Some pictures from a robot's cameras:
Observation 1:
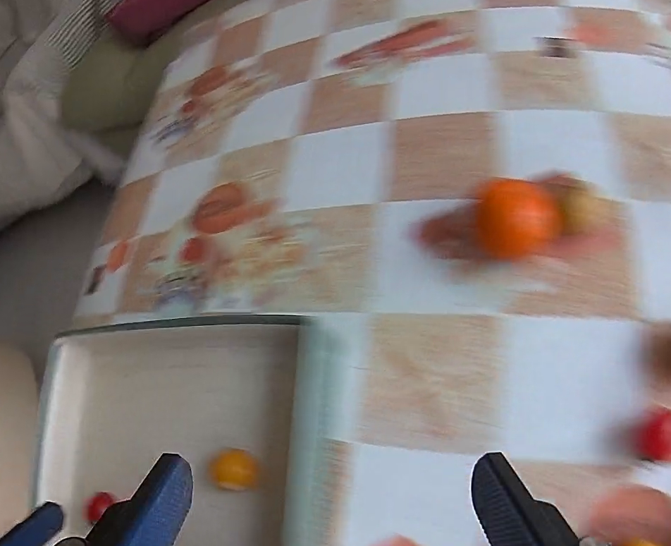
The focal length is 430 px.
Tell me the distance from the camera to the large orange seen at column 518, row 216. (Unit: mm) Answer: Close to 173 mm.
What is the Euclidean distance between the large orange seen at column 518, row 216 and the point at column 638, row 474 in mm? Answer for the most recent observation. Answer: 122 mm or so.
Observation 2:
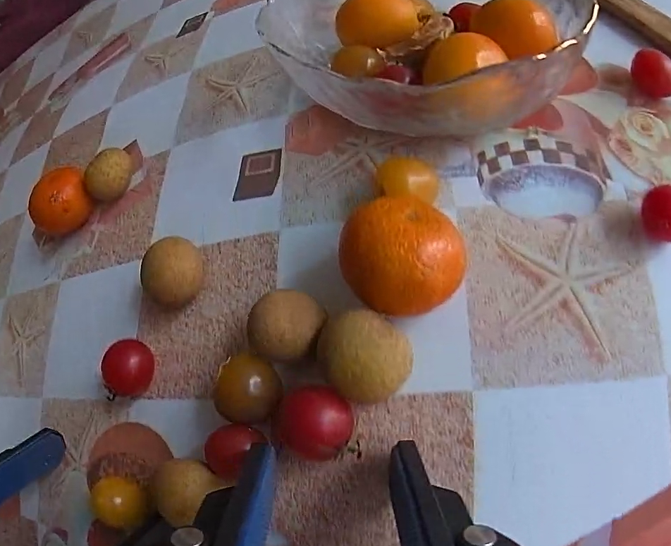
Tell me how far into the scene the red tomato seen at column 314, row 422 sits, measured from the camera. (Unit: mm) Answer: The camera is 113 mm from the red tomato seen at column 314, row 422.
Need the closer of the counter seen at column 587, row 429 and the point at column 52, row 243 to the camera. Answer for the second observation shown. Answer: The counter seen at column 587, row 429 is nearer.
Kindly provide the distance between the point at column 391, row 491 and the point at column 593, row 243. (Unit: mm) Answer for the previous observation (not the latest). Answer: 151 mm or so.
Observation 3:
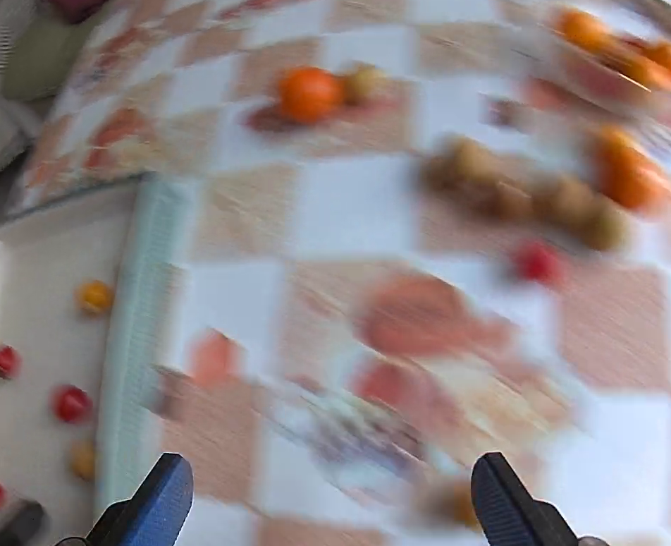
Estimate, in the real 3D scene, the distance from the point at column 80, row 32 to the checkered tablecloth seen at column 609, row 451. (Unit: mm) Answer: That's roughly 1072 mm.
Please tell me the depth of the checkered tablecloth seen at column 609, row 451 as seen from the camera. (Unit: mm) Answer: The camera is 151 mm from the checkered tablecloth seen at column 609, row 451.
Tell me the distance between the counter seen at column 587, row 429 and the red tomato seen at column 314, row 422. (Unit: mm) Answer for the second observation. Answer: ~82 mm
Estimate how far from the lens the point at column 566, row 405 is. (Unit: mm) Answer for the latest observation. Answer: About 165 mm from the camera.
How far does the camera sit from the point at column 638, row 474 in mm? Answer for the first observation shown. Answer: Somewhere near 133 mm.
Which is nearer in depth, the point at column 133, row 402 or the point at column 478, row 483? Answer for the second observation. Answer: The point at column 478, row 483, by the look of it.
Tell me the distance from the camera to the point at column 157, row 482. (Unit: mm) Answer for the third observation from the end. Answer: I'd estimate 84 mm.
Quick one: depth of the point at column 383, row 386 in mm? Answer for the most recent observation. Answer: Somewhere near 190 mm.
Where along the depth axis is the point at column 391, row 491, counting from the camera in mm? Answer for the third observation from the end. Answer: I'd estimate 173 mm.
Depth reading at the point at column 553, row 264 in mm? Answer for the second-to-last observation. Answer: Depth: 131 mm.
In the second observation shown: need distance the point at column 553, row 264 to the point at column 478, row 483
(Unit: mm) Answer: They're about 74 mm apart.
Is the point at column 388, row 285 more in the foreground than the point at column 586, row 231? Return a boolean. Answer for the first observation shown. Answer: False
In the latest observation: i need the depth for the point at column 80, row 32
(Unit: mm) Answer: Maybe 720 mm.
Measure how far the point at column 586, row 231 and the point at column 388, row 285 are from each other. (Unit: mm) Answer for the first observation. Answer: Close to 102 mm.
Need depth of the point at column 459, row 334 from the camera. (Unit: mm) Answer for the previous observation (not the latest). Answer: Around 131 mm.
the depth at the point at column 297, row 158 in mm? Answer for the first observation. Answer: Looks like 281 mm.
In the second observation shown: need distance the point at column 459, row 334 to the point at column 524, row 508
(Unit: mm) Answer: I'd say 58 mm.
